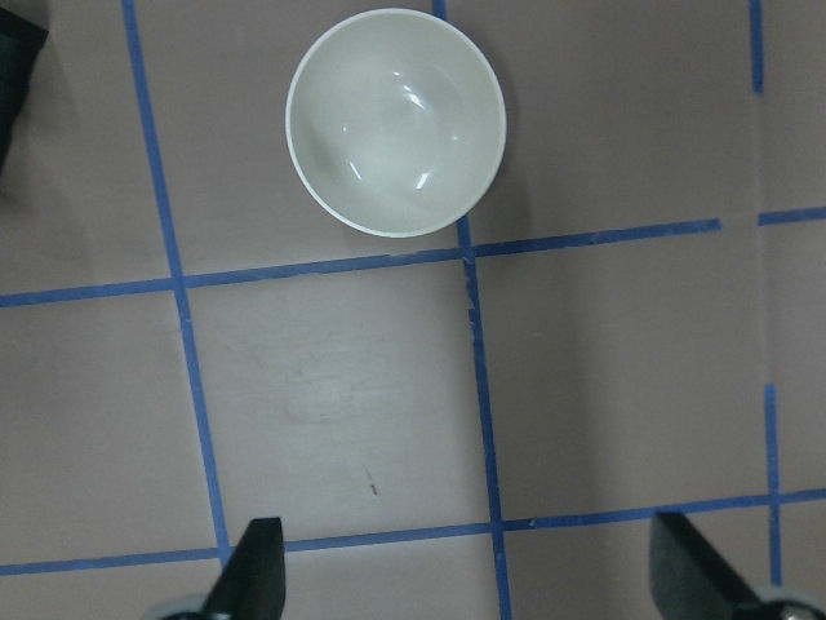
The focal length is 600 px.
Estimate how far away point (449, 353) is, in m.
0.504
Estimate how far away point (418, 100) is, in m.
0.474
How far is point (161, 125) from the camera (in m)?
0.477
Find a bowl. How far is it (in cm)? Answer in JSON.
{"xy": [396, 122], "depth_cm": 47.8}
